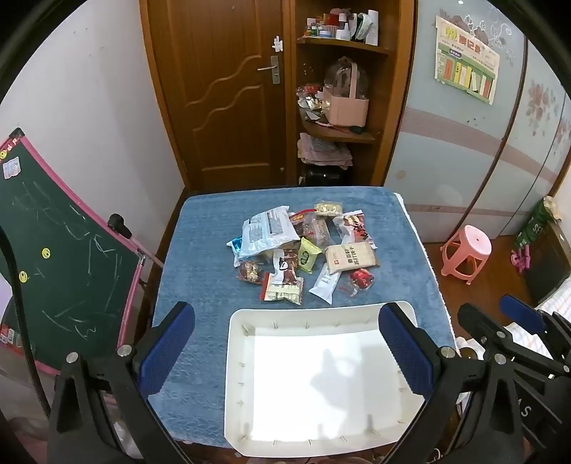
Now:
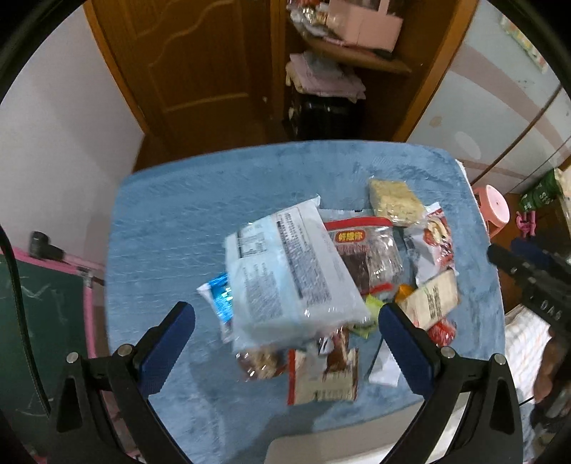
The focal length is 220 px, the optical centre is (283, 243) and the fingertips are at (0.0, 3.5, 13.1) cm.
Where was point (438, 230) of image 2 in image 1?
[352, 218]
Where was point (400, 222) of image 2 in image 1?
[325, 213]
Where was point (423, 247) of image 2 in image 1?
[344, 229]
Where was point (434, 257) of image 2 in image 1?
[349, 232]
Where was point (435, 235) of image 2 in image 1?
[349, 220]
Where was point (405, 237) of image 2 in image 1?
[336, 227]
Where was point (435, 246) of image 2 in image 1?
[349, 226]
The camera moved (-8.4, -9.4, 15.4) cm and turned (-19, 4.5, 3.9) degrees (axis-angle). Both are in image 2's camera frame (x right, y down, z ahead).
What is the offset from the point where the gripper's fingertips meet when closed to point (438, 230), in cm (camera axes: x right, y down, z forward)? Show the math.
Same point in image 1: (352, 218)
Lens distortion: too large to triangulate
Estimated depth: about 22.7 cm
Right of the camera: about 19.6 cm
Down from the camera: about -1.7 cm
Offset = (right, down, depth) - fingertips = (19.6, -1.7, 22.7) - (0.0, 3.5, 13.1) = (19.6, -5.2, 9.6) cm
Between the fingers? no
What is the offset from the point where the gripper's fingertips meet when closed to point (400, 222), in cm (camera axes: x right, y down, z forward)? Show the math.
Same point in image 1: (325, 213)
Lens distortion: too large to triangulate
Estimated depth: about 23.7 cm
Right of the camera: about 14.0 cm
Down from the camera: about -2.5 cm
Offset = (right, down, depth) - fingertips = (14.0, -2.5, 23.7) - (0.0, 3.5, 13.1) = (14.0, -6.0, 10.6) cm
Between the fingers? no
